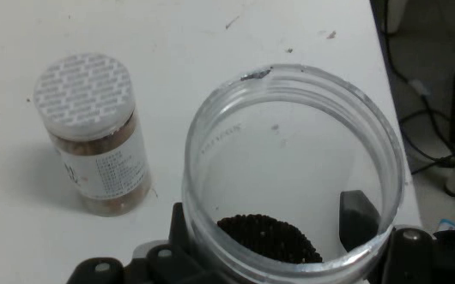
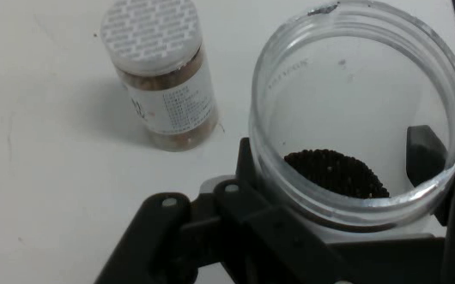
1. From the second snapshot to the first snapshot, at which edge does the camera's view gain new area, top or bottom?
Top
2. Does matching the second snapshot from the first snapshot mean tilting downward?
Yes
